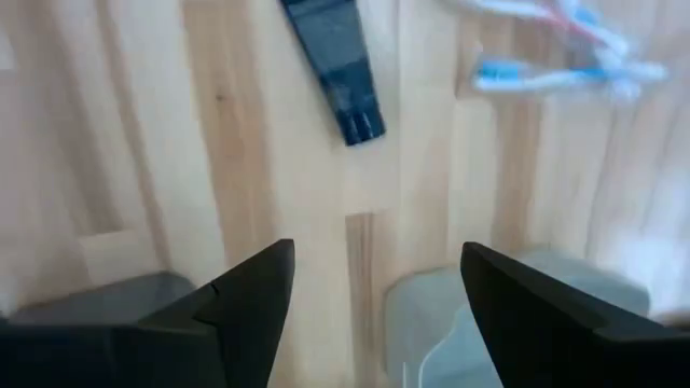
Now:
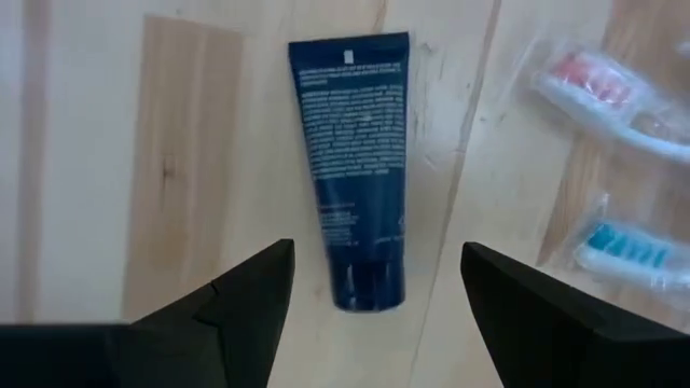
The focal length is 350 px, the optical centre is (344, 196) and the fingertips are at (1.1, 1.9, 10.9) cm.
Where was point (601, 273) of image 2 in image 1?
[490, 94]
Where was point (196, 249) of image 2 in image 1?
[250, 144]
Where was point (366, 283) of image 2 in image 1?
[362, 124]
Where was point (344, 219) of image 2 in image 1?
[341, 90]
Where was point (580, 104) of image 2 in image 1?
out of view
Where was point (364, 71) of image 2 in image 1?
out of view
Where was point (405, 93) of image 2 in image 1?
[355, 4]
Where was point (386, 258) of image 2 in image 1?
[369, 107]
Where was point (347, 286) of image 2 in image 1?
[353, 130]
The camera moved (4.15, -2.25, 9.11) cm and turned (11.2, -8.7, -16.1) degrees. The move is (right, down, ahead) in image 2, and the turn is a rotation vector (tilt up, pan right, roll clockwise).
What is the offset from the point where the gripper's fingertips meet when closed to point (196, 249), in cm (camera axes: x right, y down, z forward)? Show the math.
In image 1: (250, 144)
Lens distortion: small
Without the rotation = (250, 144) rotated by (-11.2, 8.7, 16.1) degrees = (313, 197)
Shift in x = 313 - 196 = 117 px
Pixels from centre = 313 - 344 = -31 px
Depth = (focal length × move right - pixels from centre × move ahead) / shift = (350 × 4.15 - (-31) × 9.11) / 117 = (1452.5 - (-282.41)) / 117 = 1734.91 / 117 = 14.8 cm
Right of the camera = (x - centre x) × depth / focal length = (196 - 344) × 14.8 / 350 = -6.3 cm
Down from the camera = (y - centre y) × depth / focal length = (249 - 196) × 14.8 / 350 = 2.2 cm
From the fingertips = (right, down, depth) - fingertips = (-6.3, 2.2, 14.8) - (1.1, 1.9, 10.9) = (-7.4, 0.3, 3.9) cm
Between the fingers? no
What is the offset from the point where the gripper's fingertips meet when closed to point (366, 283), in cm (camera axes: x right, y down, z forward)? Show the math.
In image 1: (362, 124)
Lens distortion: small
Without the rotation = (362, 124) rotated by (-11.2, 8.7, 16.1) degrees = (425, 207)
Shift in y = 207 - 283 = -76 px
Pixels from centre = 207 - 196 = 11 px
Depth = (focal length × move down - pixels from centre × move ahead) / shift = (350 × (-2.25) - 11 × 9.11) / (-76) = (-787.5 - 100.21) / (-76) = -887.71 / (-76) = 11.7 cm
Right of the camera = (x - centre x) × depth / focal length = (366 - 344) × 11.7 / 350 = 0.7 cm
Down from the camera = (y - centre y) × depth / focal length = (283 - 196) × 11.7 / 350 = 2.9 cm
From the fingertips = (right, down, depth) - fingertips = (0.7, 2.9, 11.7) - (1.1, 1.9, 10.9) = (-0.4, 1.0, 0.8) cm
Between the fingers? maybe
